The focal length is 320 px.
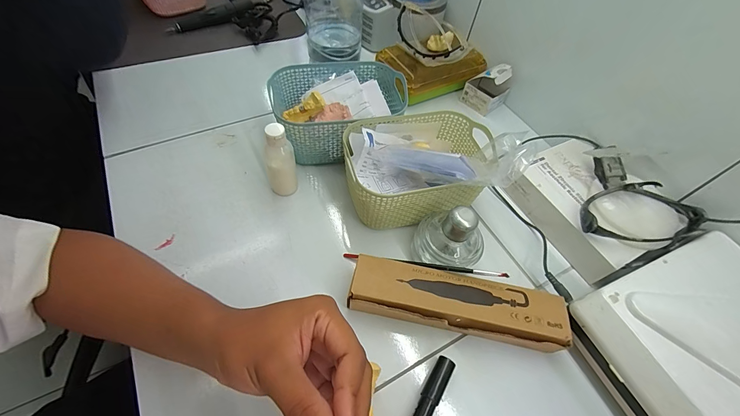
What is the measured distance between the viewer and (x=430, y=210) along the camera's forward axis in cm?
37.0

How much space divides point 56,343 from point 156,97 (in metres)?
0.603

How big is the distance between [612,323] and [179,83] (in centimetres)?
72.6

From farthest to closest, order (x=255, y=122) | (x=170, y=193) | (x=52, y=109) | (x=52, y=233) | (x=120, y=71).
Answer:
(x=52, y=109) → (x=120, y=71) → (x=255, y=122) → (x=170, y=193) → (x=52, y=233)

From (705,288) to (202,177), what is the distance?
568mm

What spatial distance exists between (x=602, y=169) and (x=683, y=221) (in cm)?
10.3

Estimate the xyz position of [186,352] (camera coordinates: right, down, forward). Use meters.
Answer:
(-0.133, 0.105, 0.233)

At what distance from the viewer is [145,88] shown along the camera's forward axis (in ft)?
1.885

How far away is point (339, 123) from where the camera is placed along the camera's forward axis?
0.378 meters

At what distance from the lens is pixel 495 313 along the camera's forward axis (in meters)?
0.308

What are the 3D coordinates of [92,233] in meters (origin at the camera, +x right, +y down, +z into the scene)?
(-0.265, 0.024, 0.305)

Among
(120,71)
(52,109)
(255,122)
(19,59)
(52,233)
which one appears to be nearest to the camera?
(52,233)

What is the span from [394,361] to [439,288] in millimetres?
85

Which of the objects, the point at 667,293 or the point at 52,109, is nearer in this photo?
the point at 667,293

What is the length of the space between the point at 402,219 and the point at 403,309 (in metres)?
0.106

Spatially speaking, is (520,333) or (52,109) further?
(52,109)

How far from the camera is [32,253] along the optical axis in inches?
10.53

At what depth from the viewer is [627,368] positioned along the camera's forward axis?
281 mm

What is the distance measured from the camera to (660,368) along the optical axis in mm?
267

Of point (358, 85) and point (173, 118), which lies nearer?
point (358, 85)

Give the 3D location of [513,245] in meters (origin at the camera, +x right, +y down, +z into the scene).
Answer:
(0.190, 0.049, 0.426)

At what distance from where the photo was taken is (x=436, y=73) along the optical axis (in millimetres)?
510

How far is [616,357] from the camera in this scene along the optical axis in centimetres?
28.7
